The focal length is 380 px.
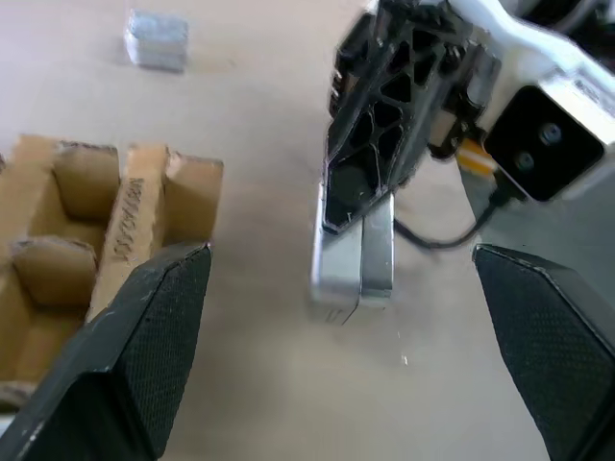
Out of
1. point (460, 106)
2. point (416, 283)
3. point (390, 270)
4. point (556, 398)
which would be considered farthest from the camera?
point (416, 283)

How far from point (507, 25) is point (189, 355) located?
151 mm

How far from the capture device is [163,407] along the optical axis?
0.227 feet

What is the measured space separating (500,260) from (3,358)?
0.15 metres

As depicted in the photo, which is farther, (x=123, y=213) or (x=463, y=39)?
(x=123, y=213)

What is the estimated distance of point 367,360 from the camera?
0.18 meters

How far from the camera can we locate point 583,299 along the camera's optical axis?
67 millimetres

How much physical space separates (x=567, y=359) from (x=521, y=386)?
1.7cm

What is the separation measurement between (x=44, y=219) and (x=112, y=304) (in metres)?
0.11

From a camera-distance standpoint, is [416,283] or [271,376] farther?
[416,283]

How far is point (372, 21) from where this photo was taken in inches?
5.63

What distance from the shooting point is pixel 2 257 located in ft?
0.42

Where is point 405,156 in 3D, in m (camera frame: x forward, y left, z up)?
(0.104, -0.027, 0.021)

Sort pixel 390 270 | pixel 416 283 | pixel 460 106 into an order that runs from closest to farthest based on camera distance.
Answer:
pixel 390 270, pixel 460 106, pixel 416 283

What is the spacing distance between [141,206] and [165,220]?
24mm

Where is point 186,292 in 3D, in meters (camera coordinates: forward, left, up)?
(0.082, 0.026, -0.013)

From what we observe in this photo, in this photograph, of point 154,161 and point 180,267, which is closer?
point 180,267

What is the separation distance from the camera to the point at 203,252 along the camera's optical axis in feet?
0.31

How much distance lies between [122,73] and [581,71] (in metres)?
0.27

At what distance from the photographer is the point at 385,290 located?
0.351ft

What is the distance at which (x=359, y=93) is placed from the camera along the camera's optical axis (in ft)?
0.37

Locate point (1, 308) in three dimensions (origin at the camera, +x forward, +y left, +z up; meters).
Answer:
(0.120, 0.098, -0.025)

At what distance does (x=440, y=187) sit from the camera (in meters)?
0.28
